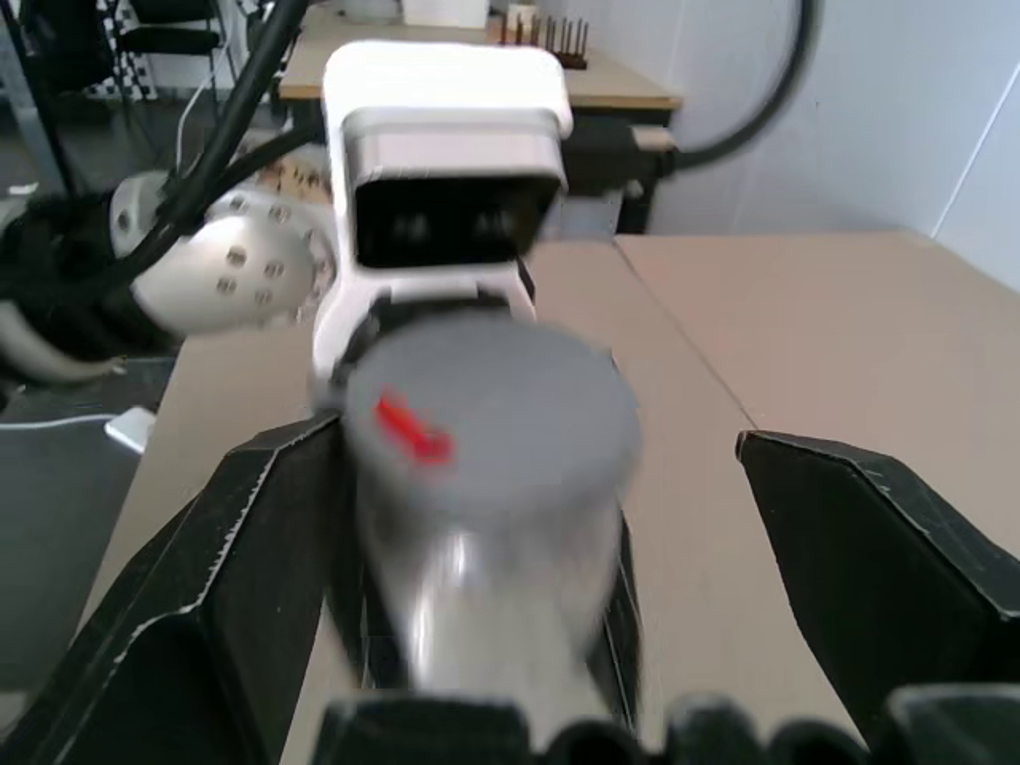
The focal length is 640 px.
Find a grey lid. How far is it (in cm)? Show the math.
Pixel: (536, 407)
Opposite edges: (348, 437), (631, 394)
Size in the image = √((631 − 348)² + (437 − 394)²) = 286 px
Physical size ≈ 4.3 cm
Depth = focal length × physical size ÷ size in the image = 640 × 4.3 ÷ 286 = 9.6 cm
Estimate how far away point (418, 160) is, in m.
0.109
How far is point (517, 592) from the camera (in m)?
0.084
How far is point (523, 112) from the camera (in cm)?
11.4
